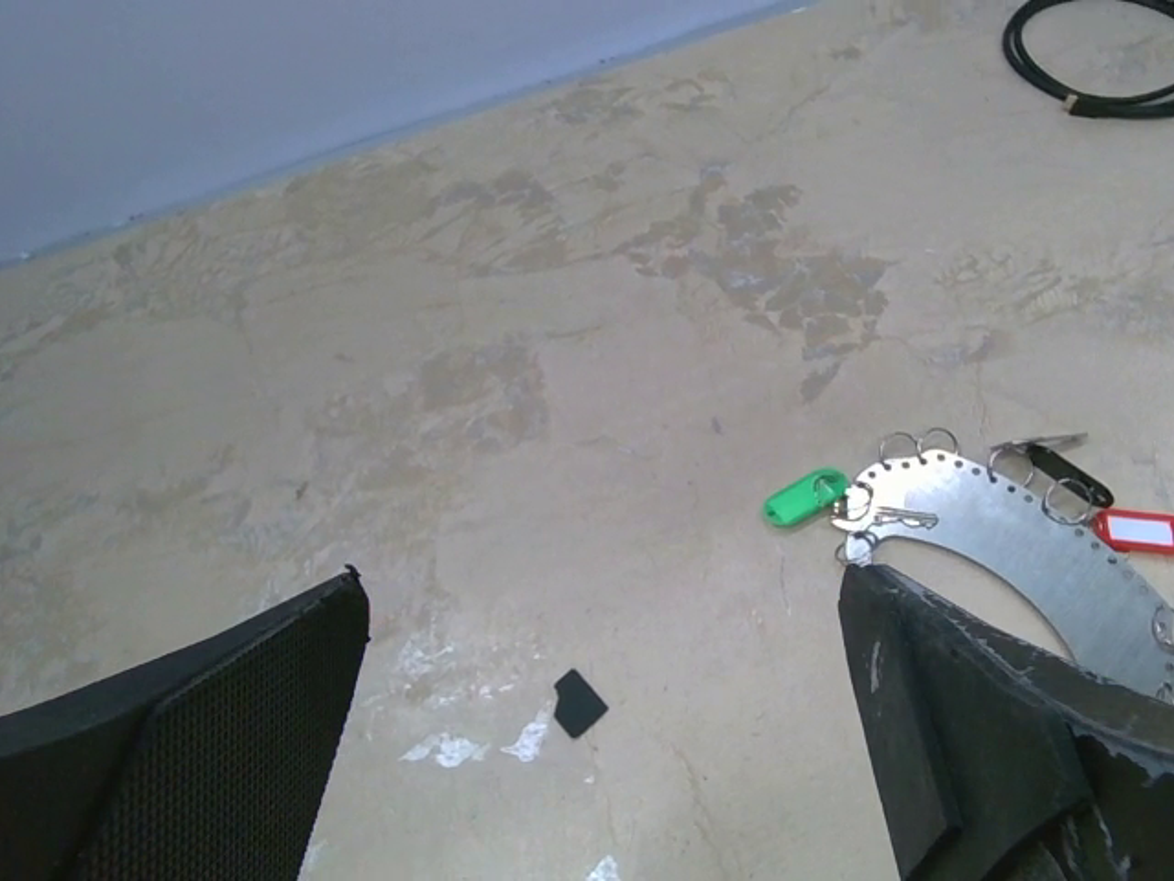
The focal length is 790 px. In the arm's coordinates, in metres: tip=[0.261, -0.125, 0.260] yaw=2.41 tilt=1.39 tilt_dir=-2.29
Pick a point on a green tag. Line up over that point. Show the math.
Green tag: at (815, 490)
Where the gripper would land: (687, 784)
Offset right in the image ≈ 0.071 m
Offset up in the image ≈ 0.141 m
Image right, in the arm's axes = (cos(yaw), sin(yaw)) = (cos(2.41), sin(2.41)) = (-0.744, 0.668)
Image up, in the arm's axes = (-sin(yaw), cos(yaw)) = (-0.668, -0.744)
Move = offset right × image right + offset up × image up = 0.071 × (-0.744, 0.668) + 0.141 × (-0.668, -0.744) = (-0.147, -0.057) m
Target = tip + move = (0.261, -0.125) + (-0.147, -0.057) = (0.114, -0.182) m
Length of the move = √((-0.147)² + (-0.057)²) = 0.158 m
Already lined up (within 0.02 m)? 0.158 ≥ 0.02, so no
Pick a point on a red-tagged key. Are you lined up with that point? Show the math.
Red-tagged key: at (1134, 531)
Where the gripper would land: (687, 784)
Offset right in the image ≈ 0.229 m
Offset up in the image ≈ 0.113 m
Image right, in the arm's axes = (cos(yaw), sin(yaw)) = (cos(2.41), sin(2.41)) = (-0.744, 0.668)
Image up, in the arm's axes = (-sin(yaw), cos(yaw)) = (-0.668, -0.744)
Move = offset right × image right + offset up × image up = 0.229 × (-0.744, 0.668) + 0.113 × (-0.668, -0.744) = (-0.246, 0.069) m
Target = tip + move = (0.261, -0.125) + (-0.246, 0.069) = (0.015, -0.056) m
Length of the move = √((-0.246)² + 0.069²) = 0.255 m
Lined up (within 0.02 m)? 0.255 ≥ 0.02, so no
